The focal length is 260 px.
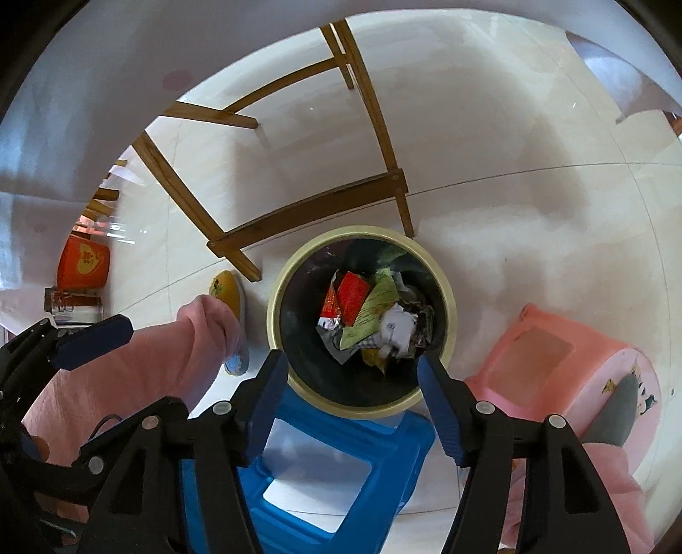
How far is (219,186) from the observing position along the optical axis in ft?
2.81

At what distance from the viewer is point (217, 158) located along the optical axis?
87.2 cm

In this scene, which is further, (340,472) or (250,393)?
(340,472)

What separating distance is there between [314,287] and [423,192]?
41.8 cm

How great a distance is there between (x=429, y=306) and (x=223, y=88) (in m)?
1.43

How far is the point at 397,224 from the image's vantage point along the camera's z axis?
0.69m

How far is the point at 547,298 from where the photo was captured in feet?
1.90

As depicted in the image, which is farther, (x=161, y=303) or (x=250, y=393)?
(x=161, y=303)

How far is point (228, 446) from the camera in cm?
6.3

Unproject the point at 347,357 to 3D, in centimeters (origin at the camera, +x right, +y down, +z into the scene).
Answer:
(-0.8, 14.1, 55.8)

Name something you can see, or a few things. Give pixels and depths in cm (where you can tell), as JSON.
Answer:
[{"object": "yellow shoe", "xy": [228, 285], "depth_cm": 72.7}, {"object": "pink stool", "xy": [554, 362]}]

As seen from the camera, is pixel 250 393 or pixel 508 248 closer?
pixel 250 393

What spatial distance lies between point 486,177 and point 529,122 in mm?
333

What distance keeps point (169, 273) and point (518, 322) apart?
1.23 meters

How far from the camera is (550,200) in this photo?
583 mm

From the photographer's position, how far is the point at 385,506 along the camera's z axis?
0.35 metres

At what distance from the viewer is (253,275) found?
2.389 feet

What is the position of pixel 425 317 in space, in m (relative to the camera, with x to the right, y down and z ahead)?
(0.155, 0.051, 0.532)
